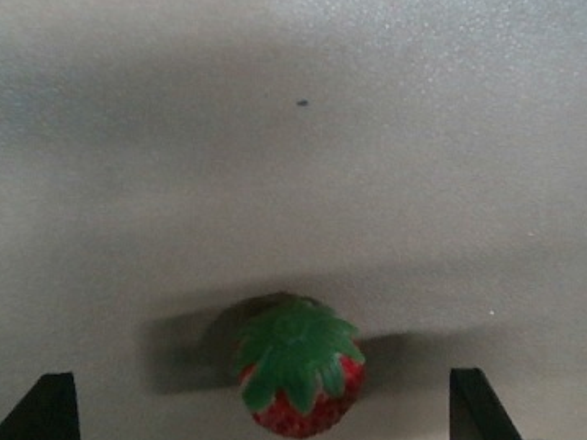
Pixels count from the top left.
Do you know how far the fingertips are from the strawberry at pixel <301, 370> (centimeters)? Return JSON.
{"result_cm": 2.7}
